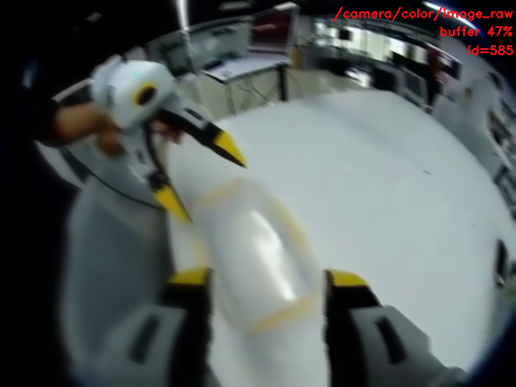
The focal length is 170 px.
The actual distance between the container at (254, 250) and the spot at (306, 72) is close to 478.1 centimeters.
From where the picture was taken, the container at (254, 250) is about 24.1 centimeters away.
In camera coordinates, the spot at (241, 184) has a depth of 32.1 centimeters.
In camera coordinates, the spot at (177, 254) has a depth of 24.7 centimeters.
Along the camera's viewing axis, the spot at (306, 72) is 349.3 centimeters out.
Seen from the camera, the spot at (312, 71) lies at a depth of 355.2 centimeters.
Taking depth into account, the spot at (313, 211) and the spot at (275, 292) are 14.0 centimeters apart.
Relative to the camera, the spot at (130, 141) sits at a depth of 14.2 centimeters.
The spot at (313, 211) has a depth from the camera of 26.8 centimeters.
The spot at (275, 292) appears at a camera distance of 19.9 centimeters.
